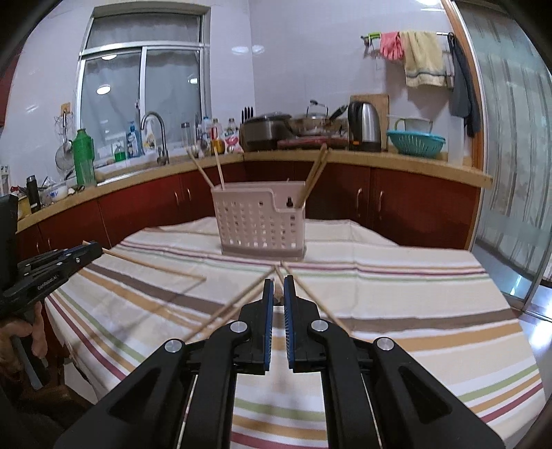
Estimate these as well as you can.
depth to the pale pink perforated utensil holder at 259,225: 40.6cm
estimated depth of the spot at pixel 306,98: 129.7cm
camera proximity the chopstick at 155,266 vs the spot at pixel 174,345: The spot at pixel 174,345
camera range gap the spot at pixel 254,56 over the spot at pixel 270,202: 107.6cm
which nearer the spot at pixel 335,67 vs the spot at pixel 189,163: The spot at pixel 189,163
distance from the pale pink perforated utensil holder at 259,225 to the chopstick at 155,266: 25.9cm
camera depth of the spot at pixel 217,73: 133.6cm
